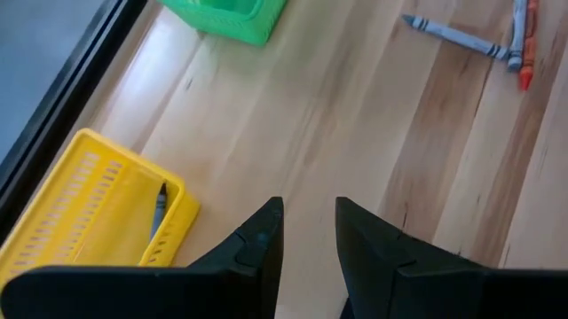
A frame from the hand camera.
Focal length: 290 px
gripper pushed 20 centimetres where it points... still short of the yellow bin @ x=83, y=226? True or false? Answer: False.
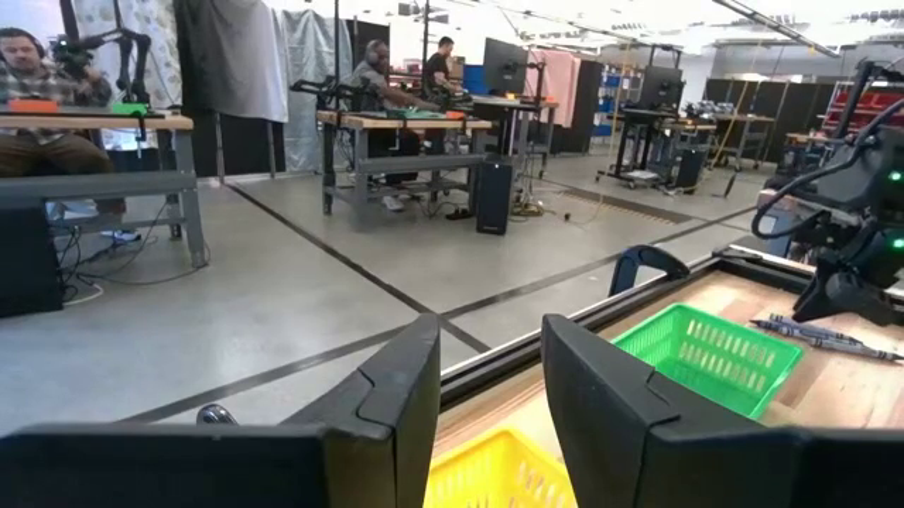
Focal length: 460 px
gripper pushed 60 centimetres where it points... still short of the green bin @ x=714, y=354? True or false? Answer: False.
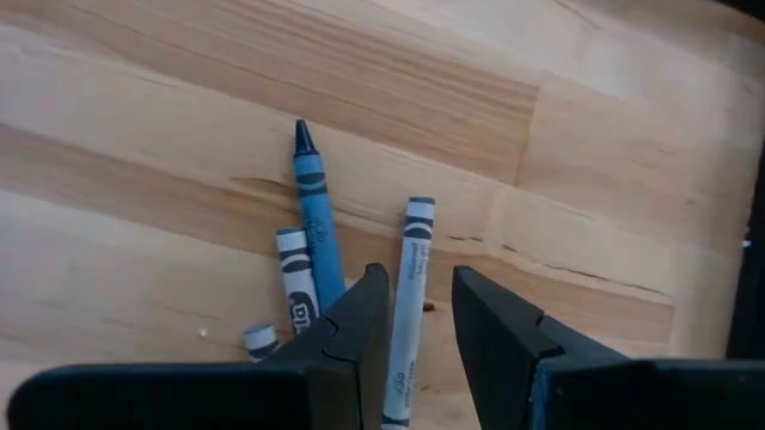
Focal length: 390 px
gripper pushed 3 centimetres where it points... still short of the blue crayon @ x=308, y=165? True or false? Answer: False.
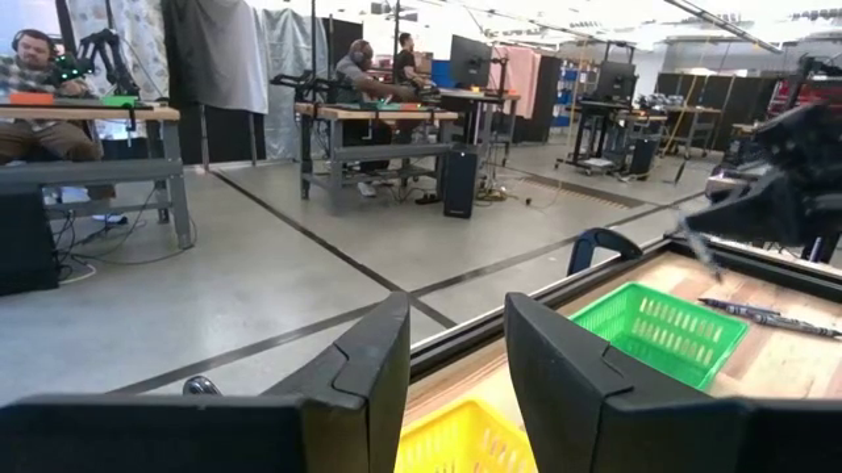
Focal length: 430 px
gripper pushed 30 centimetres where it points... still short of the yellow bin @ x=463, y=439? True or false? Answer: False.
